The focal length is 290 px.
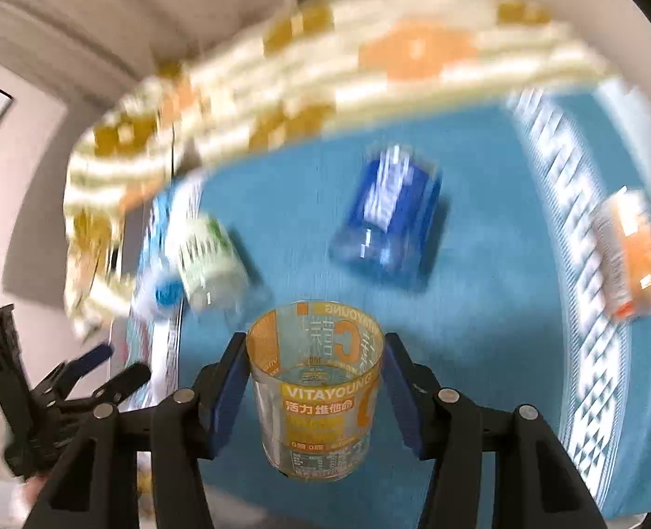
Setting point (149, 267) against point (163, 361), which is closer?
point (149, 267)

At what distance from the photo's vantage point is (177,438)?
0.055 metres

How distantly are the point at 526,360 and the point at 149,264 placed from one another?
1.207 ft

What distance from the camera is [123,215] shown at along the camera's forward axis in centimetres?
81.6

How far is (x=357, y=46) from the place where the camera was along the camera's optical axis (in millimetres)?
571

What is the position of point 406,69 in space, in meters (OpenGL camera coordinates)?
(0.180, 0.425, -0.499)

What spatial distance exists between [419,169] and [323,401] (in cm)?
15.3

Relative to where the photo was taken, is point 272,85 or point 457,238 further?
point 272,85

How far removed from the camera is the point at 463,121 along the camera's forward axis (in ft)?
0.751

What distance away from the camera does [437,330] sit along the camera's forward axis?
198mm

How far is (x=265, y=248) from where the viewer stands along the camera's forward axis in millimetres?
284

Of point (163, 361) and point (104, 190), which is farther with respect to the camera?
point (104, 190)

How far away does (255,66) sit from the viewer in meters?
0.731

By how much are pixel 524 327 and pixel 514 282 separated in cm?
3.5

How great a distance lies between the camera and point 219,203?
1.095ft

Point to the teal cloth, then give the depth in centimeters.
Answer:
(475, 346), 18.2 centimeters

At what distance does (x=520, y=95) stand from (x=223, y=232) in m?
0.352

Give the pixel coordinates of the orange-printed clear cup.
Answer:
(317,390)

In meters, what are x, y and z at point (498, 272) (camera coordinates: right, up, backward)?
(0.131, -0.006, -0.188)
